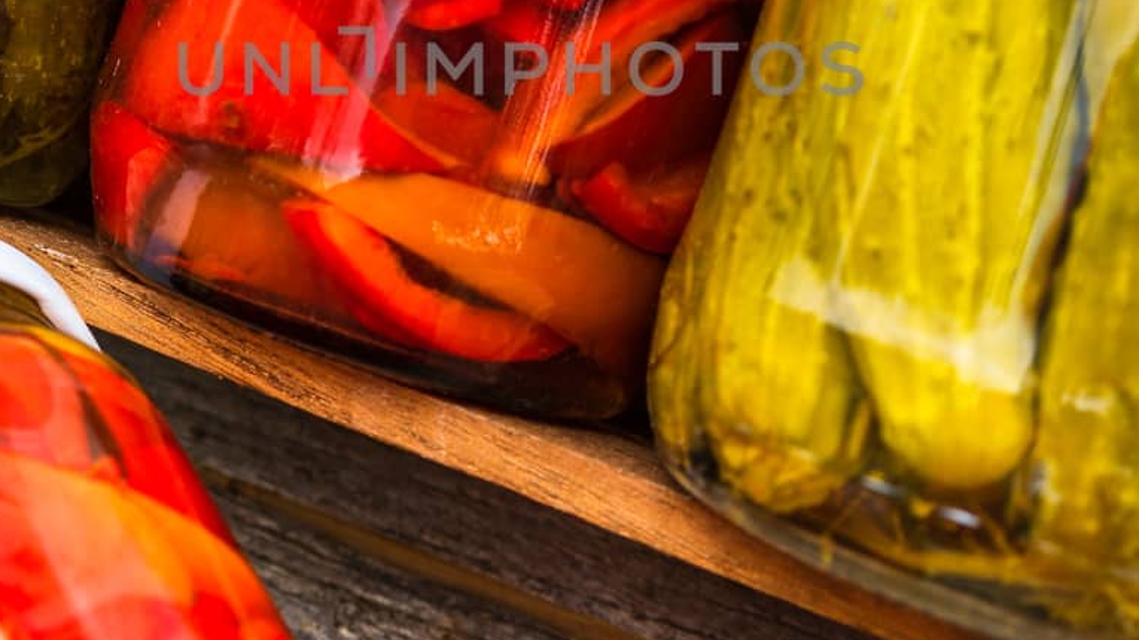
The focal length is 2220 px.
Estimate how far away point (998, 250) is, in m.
0.263
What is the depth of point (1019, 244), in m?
0.263
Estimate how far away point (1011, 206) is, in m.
0.264
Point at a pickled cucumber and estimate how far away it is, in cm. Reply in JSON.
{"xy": [950, 130], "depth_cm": 26.5}
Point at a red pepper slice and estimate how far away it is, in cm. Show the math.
Pixel: (514, 259)
Edges: (280, 168), (652, 320)
Size in the image = sqrt((652 - 280)^2 + (320 - 168)^2) = 402 px
Physical size: about 5.4 cm
Distance from the camera = focal length * physical size / size in the image = 2220 * 5.4 / 402 = 29.8 cm
